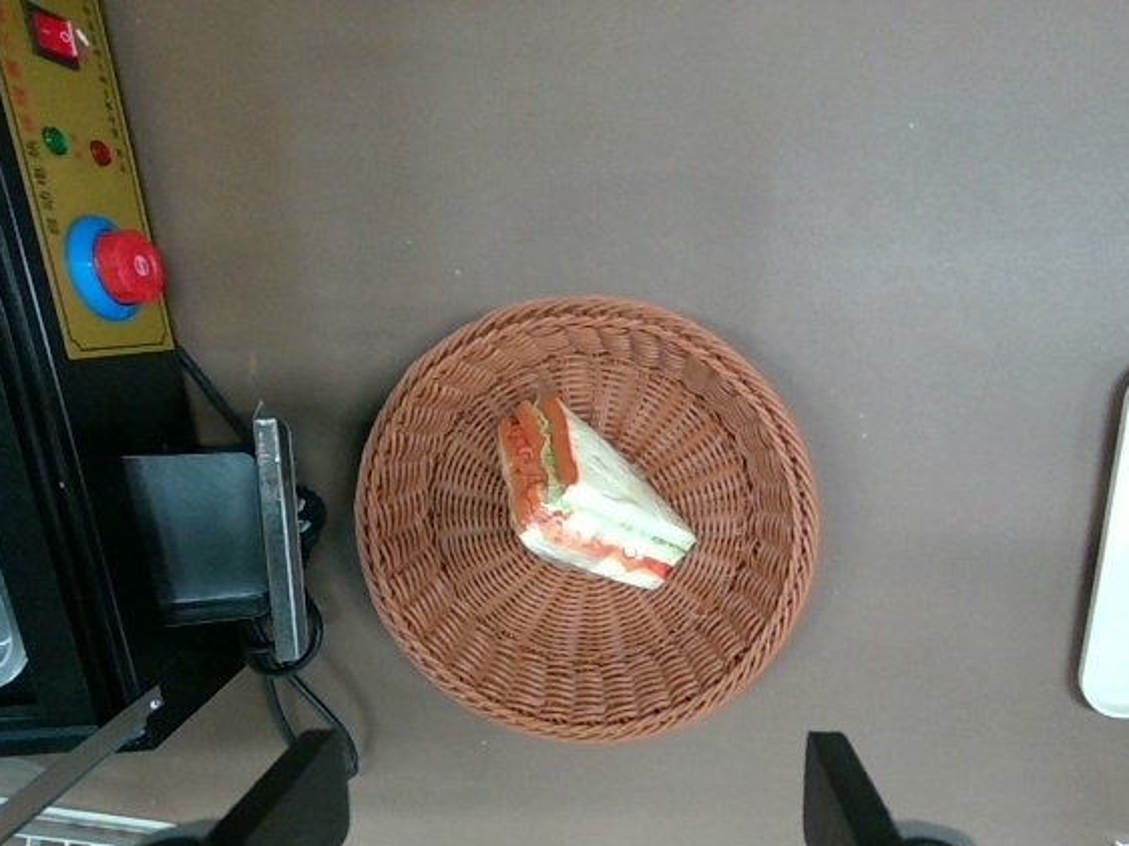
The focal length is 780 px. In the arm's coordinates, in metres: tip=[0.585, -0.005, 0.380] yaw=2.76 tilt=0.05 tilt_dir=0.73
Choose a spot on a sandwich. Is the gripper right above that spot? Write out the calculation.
Sandwich: at (589, 501)
Where the gripper would land: (629, 467)
Error right in the picture ~ -0.018 m
Error up in the picture ~ -0.005 m
Picture right, in the arm's axes = (cos(yaw), sin(yaw)) = (cos(2.76), sin(2.76)) = (-0.928, 0.372)
Picture up, in the arm's axes = (-sin(yaw), cos(yaw)) = (-0.372, -0.928)
Move = error right * picture right + error up * picture up = -0.018 * (-0.928, 0.372) + (-0.005) * (-0.372, -0.928) = (0.019, -0.002) m
New position = tip + move = (0.585, -0.005) + (0.019, -0.002) = (0.604, -0.007) m
Length of the move = sqrt(0.019**2 + (-0.002)**2) = 0.019 m
Lined up (within 0.02 m)? 0.019 < 0.02, so yes
